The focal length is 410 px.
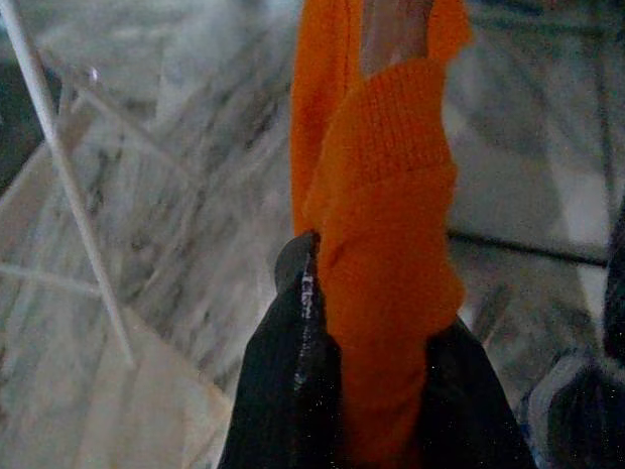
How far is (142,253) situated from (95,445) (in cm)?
36.4

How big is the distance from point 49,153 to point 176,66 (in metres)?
0.67

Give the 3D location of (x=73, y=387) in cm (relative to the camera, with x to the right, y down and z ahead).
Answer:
(-45.4, 29.1, 77.3)

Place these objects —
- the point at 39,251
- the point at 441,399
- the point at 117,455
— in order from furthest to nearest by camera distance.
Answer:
the point at 39,251, the point at 117,455, the point at 441,399

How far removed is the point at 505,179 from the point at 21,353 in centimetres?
104.6

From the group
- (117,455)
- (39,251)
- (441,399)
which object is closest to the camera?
(441,399)

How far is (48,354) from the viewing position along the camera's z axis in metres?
0.81

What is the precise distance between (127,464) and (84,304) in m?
0.32

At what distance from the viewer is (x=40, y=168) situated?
51.0 centimetres

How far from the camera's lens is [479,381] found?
0.06 metres

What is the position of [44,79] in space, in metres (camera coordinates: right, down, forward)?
(-0.310, -0.180, 0.469)

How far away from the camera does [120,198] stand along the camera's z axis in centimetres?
92.9

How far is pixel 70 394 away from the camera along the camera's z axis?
769 millimetres

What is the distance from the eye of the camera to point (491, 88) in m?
0.94

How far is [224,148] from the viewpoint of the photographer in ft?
3.14

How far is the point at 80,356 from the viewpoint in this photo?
0.80 metres

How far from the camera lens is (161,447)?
715mm

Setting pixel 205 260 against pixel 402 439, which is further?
pixel 205 260

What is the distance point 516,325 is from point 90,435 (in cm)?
79.2

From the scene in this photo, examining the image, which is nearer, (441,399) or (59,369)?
(441,399)

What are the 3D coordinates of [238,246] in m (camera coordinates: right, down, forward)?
(-0.155, 0.025, 0.853)

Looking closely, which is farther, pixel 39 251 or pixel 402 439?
pixel 39 251

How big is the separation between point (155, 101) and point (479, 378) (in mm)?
1128
